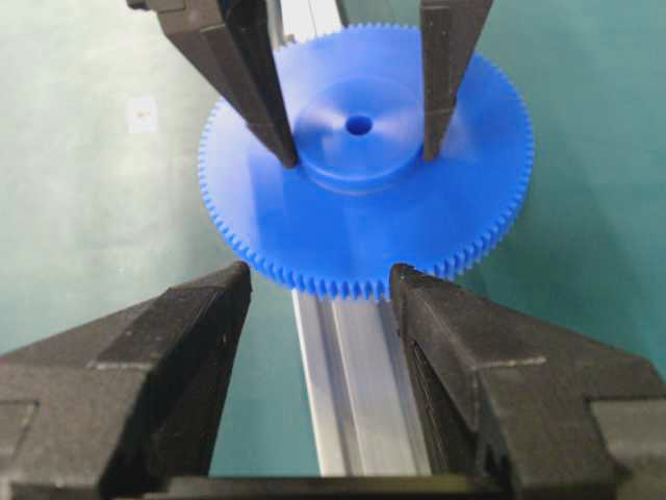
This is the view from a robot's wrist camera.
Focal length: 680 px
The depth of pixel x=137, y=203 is 41.1 centimeters.
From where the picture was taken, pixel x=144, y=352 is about 9.2 centimeters away.
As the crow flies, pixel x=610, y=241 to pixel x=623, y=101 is 11.1 centimeters.
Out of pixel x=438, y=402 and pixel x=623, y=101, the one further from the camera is pixel x=623, y=101.
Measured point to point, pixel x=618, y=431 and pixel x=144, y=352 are 6.1 centimeters apart.
